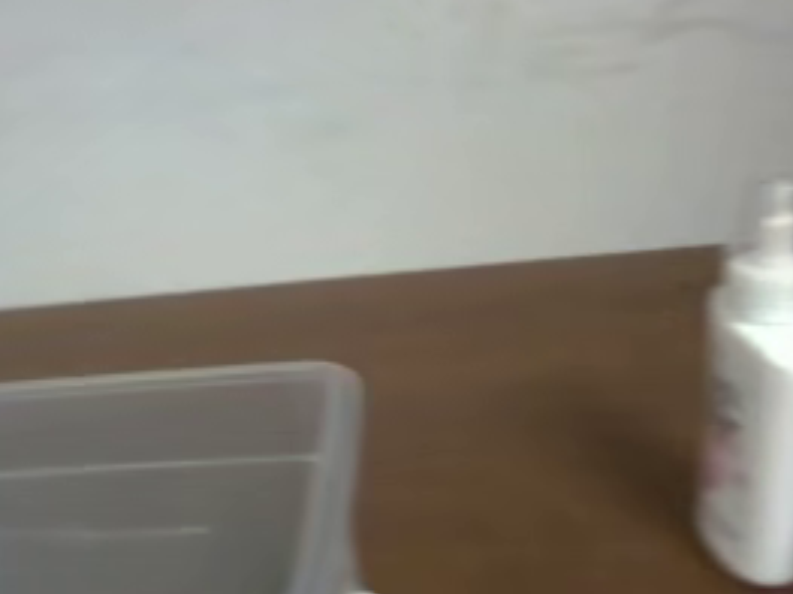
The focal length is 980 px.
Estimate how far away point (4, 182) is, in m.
0.621
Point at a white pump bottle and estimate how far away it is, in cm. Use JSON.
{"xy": [773, 330], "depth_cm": 30.0}
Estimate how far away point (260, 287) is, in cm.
63.5
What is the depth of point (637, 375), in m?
0.480
